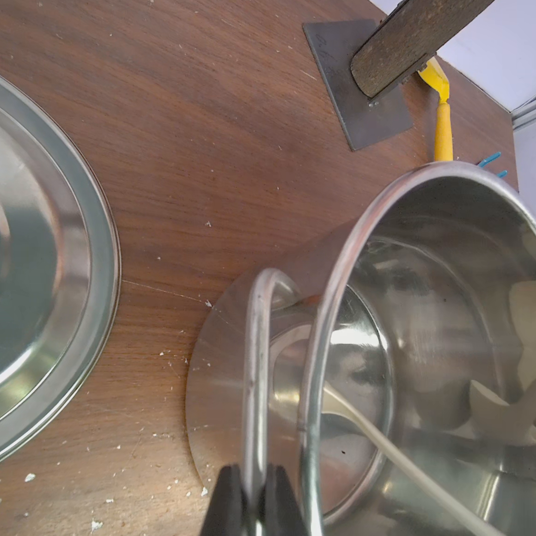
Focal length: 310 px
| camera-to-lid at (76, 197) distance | 22.8 centimetres |
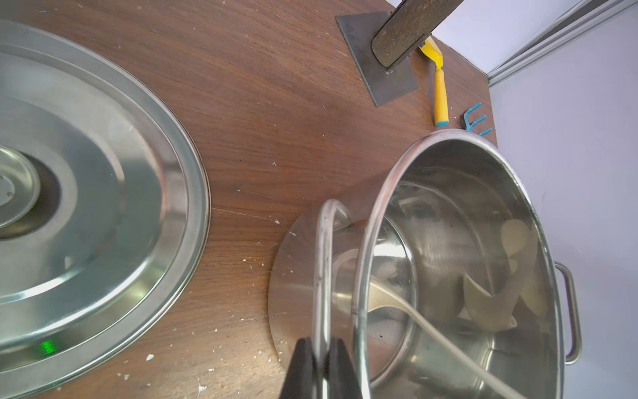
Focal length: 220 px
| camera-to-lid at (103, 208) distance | 18.8 centimetres |
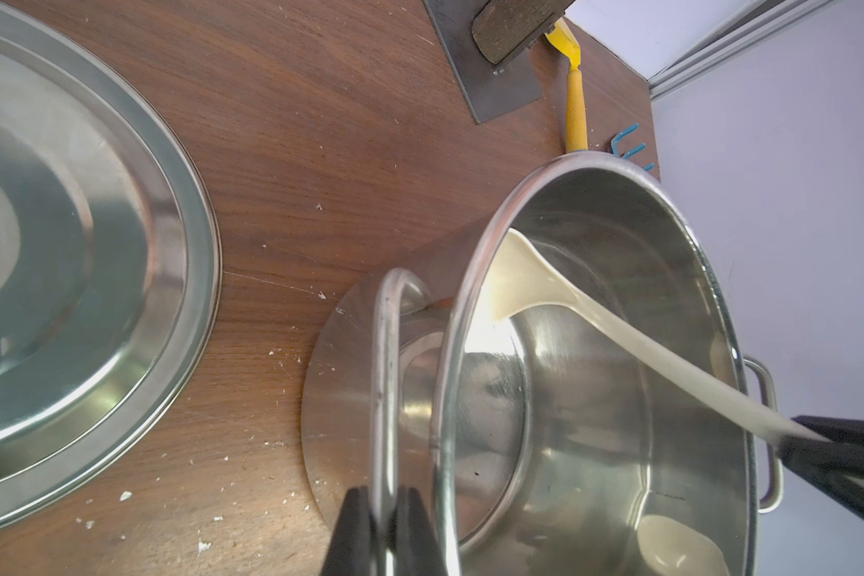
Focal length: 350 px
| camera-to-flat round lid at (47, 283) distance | 18.8 centimetres |
